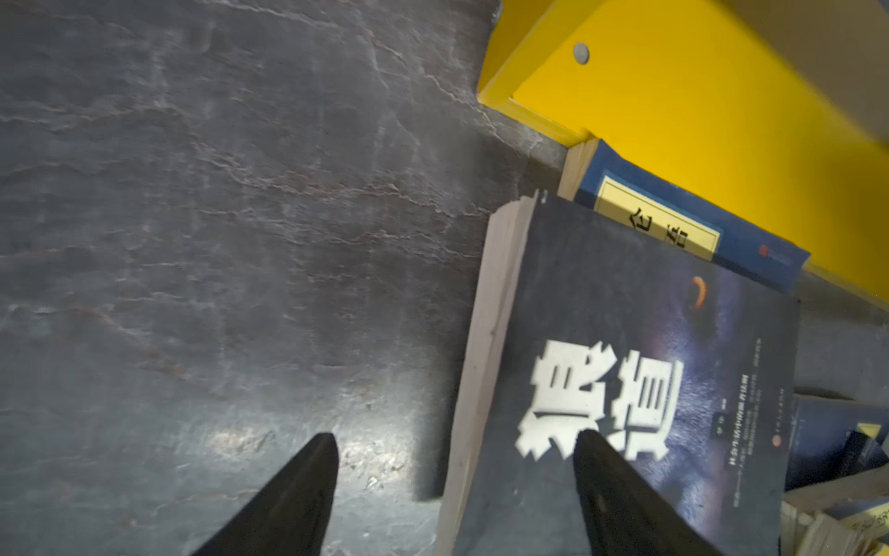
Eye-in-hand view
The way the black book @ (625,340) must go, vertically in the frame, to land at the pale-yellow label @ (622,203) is up.
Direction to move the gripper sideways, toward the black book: right.
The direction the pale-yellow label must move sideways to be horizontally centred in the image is left.
